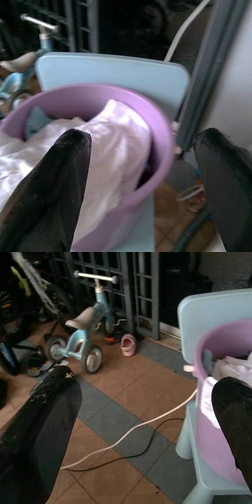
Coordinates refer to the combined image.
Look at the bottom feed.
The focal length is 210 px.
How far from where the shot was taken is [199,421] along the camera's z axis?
50.4cm

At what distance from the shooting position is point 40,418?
0.215 feet

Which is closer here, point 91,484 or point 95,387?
point 91,484

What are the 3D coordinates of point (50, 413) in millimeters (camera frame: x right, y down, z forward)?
(-24, 11, 69)

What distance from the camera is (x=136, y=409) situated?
3.503ft

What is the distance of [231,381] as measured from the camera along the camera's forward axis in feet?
0.285

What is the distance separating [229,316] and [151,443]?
2.060 ft

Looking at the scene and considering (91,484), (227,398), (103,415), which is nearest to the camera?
(227,398)

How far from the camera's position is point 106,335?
1.461 m

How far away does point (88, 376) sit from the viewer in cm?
127.3

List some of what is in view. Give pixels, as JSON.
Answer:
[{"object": "white cable", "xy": [127, 432]}]

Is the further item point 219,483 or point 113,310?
point 113,310

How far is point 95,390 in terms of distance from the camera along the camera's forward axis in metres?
1.190

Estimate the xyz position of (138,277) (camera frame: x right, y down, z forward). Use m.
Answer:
(0.074, -0.596, 1.269)

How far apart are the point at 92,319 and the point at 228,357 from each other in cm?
95.0

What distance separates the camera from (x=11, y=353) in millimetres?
1316

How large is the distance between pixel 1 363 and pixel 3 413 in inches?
10.38

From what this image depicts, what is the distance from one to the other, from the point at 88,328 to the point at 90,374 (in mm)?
271
